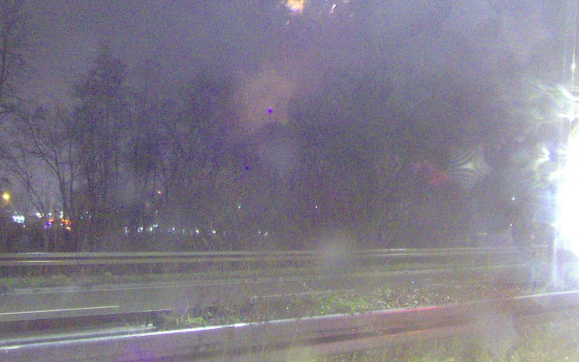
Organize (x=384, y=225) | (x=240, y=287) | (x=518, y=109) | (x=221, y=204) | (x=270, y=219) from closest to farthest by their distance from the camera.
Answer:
1. (x=240, y=287)
2. (x=221, y=204)
3. (x=270, y=219)
4. (x=384, y=225)
5. (x=518, y=109)

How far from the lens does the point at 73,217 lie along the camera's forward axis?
56.2 ft

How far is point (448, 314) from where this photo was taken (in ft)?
16.8

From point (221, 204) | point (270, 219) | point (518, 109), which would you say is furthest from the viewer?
point (518, 109)

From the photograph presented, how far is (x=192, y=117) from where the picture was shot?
38.7m

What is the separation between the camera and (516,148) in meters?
40.2

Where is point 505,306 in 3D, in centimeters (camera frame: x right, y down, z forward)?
(216, 123, 569)

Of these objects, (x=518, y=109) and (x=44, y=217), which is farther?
(x=518, y=109)

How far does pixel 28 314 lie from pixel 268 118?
1856 inches

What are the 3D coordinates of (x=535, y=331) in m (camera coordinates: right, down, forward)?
(2.70, 1.61, 6.26)

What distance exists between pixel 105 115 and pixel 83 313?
34324mm

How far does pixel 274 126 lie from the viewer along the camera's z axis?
191 ft

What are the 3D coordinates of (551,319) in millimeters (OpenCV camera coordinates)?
(2966, 1530, 6494)

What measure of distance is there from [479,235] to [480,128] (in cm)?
1083

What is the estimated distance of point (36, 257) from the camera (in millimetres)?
12527

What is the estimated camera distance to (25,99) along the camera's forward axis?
41.3 metres

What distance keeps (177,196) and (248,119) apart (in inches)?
1300

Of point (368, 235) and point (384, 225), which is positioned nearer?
point (368, 235)

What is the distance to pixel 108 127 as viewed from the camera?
39677mm

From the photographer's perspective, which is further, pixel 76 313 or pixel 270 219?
pixel 270 219

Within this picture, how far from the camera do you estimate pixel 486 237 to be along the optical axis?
30996 millimetres

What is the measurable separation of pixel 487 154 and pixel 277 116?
85.2ft

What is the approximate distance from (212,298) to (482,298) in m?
2.65
